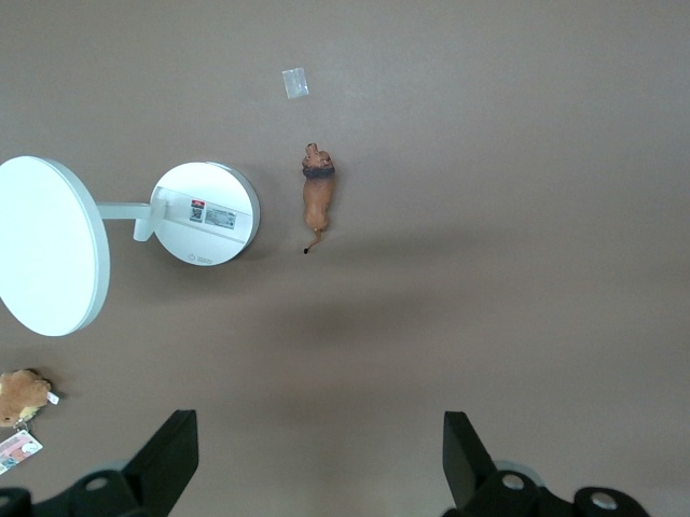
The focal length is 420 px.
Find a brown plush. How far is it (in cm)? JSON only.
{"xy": [22, 395], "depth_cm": 53.3}
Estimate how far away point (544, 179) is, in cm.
49.2
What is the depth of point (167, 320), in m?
0.537
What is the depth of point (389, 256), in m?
0.515
